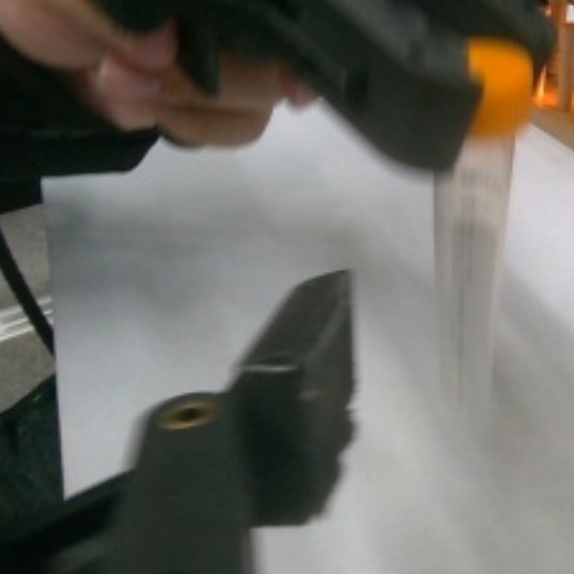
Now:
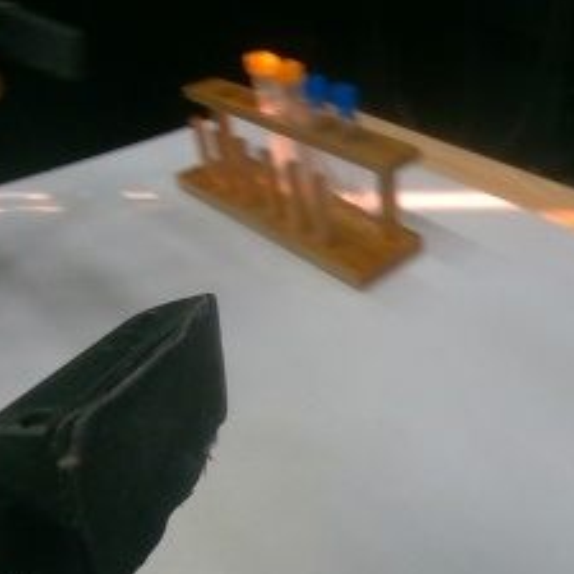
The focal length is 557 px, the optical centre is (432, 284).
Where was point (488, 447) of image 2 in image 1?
out of view
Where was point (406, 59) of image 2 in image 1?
out of view
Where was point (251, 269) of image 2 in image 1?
out of view
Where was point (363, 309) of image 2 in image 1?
out of view
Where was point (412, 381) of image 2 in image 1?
out of view
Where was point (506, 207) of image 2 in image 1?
out of view
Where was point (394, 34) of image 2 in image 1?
out of view
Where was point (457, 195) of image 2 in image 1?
out of view
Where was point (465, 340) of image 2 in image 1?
out of view
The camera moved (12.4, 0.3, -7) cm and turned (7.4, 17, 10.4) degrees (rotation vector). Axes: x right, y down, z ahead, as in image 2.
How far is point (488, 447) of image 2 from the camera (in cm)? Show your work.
Match in image 1: out of view, so can't triangulate
Depth ≈ 28.8 cm
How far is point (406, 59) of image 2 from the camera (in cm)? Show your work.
Match in image 1: out of view, so can't triangulate
Depth ≈ 163.5 cm
